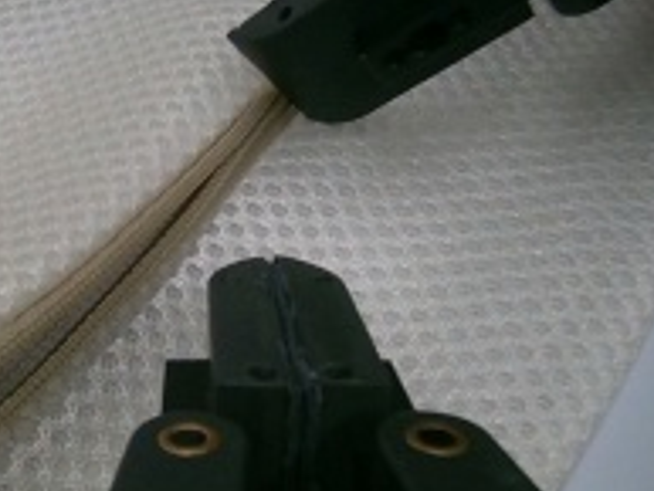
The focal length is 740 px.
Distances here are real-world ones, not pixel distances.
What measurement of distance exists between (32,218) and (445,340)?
0.066 m

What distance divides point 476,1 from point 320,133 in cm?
3.4

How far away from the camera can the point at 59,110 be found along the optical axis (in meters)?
0.131

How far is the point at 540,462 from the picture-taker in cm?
10.3

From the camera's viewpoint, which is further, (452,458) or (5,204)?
(5,204)

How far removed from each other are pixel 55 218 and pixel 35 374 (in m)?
0.026

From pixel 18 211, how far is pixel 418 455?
3.14 inches

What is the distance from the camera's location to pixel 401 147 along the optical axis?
139 mm

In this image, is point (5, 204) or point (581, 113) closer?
point (5, 204)

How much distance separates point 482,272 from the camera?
0.126 metres

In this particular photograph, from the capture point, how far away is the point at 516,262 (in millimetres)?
128

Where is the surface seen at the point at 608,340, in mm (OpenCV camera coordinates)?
(42, 15, 122)

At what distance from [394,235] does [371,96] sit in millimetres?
25

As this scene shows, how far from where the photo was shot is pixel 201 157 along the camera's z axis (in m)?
0.125

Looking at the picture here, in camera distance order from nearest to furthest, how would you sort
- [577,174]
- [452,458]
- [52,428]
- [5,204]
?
[452,458], [52,428], [5,204], [577,174]

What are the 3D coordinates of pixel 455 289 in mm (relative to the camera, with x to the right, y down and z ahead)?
(19, 7, 120)

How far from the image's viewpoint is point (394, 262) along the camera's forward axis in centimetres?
11.5

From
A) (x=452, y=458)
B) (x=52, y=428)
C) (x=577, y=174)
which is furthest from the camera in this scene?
(x=577, y=174)

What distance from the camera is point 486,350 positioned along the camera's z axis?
0.361 feet

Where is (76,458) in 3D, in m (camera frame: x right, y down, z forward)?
(-0.032, 0.027, 0.088)

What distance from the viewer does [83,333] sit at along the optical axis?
0.347ft

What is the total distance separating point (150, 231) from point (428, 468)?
6.8 centimetres
